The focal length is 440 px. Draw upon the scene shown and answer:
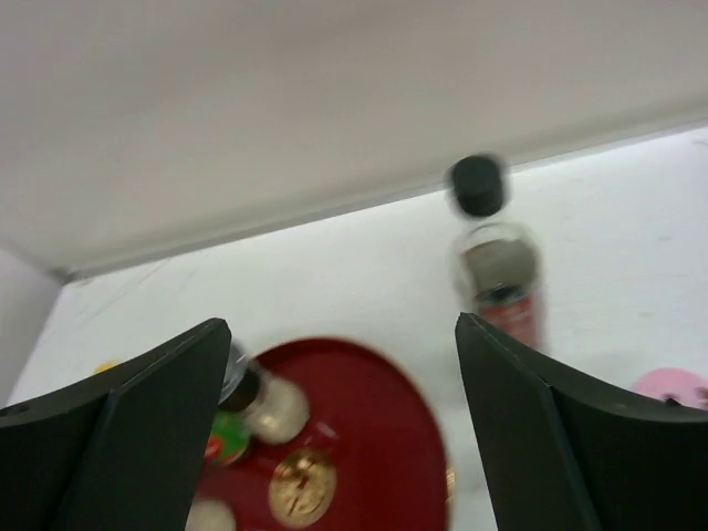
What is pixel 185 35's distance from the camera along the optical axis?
438mm

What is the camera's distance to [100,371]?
0.62m

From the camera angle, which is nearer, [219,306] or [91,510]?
[91,510]

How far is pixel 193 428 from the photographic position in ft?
0.38

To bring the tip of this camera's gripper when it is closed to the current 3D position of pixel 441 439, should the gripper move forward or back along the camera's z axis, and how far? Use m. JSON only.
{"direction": "forward", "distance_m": 0.246}

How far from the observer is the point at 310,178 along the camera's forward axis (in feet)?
1.99

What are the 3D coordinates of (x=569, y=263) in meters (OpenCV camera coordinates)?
(0.224, -0.006, 0.454)

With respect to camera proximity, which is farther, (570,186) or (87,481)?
(570,186)

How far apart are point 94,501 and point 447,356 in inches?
15.72

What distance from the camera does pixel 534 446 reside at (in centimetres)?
8.4

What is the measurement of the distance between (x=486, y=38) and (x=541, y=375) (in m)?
0.44

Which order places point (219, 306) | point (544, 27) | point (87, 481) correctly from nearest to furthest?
point (87, 481), point (544, 27), point (219, 306)

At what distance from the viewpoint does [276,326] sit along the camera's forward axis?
547 mm

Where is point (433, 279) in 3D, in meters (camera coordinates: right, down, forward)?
(0.089, 0.011, 0.503)

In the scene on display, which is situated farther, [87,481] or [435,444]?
[435,444]

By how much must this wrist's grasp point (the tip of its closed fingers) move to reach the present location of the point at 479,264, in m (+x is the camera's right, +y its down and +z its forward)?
(0.088, -0.022, 0.144)

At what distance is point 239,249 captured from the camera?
65.3cm

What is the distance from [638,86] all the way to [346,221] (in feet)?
1.24

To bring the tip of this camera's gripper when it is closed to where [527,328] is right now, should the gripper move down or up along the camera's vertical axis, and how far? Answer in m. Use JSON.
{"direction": "down", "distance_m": 0.025}

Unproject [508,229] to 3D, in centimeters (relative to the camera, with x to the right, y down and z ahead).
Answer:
(10.0, -2.6, 28.5)

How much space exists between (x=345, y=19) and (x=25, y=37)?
0.33m

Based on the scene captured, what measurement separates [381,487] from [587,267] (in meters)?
0.30

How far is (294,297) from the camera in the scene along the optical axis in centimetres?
56.2

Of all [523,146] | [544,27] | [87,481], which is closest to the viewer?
[87,481]

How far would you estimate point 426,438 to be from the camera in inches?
15.81

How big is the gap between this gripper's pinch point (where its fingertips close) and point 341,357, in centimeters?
34.2

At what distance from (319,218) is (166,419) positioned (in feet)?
1.77
